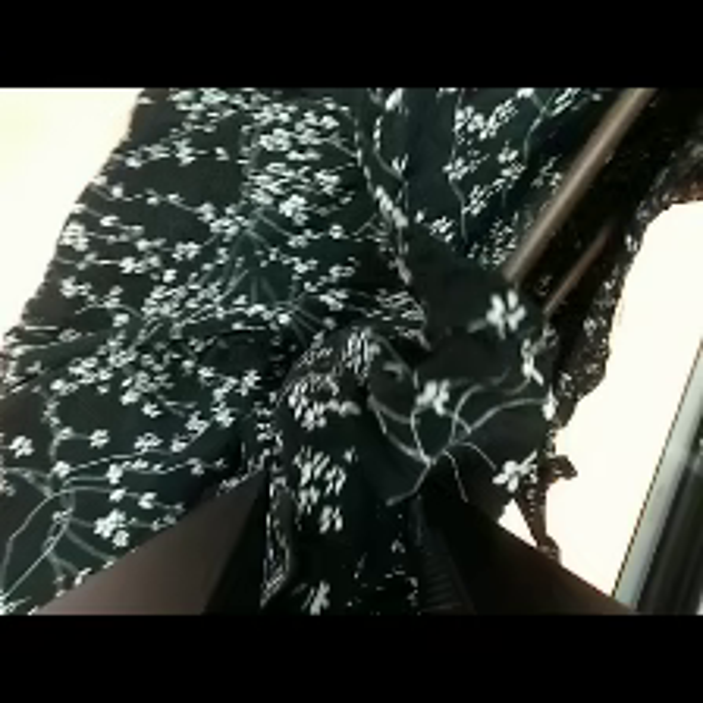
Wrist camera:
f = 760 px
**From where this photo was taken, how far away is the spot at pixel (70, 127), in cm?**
45.8 centimetres

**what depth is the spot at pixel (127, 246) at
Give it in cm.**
37.1 centimetres

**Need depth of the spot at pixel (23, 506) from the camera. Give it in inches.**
13.0 inches

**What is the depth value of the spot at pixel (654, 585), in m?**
0.387 metres

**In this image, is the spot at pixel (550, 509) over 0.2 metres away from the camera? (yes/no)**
Yes

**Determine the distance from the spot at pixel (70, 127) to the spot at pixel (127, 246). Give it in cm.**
13.5 centimetres

